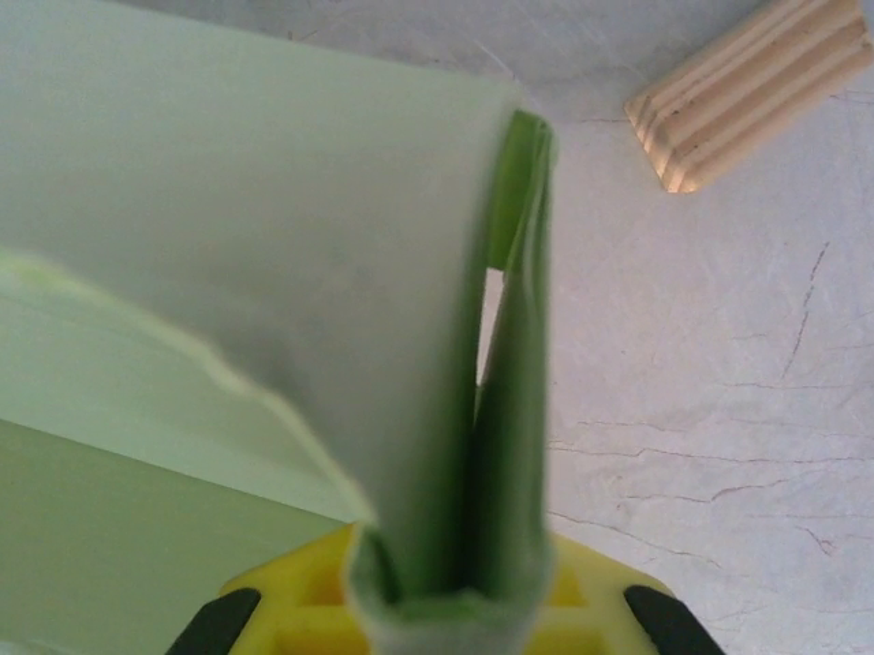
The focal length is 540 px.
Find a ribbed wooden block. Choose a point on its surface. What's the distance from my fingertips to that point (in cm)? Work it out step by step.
Where the fingertips would meet: at (439, 531), depth ≈ 9.3 cm
Ribbed wooden block: at (744, 89), depth ≈ 13.8 cm
Ahead = object depth - fingertip depth = 13.8 - 9.3 = 4.5 cm
Right of the fingertips ≈ 8.0 cm
Down from the fingertips ≈ -9.7 cm
Total distance = √(ahead² + right² + down²) = √(4.5² + 8.0² + (-9.7)²) = 13.4 cm
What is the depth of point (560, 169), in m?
0.151
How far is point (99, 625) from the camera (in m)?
0.148
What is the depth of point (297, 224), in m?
0.117
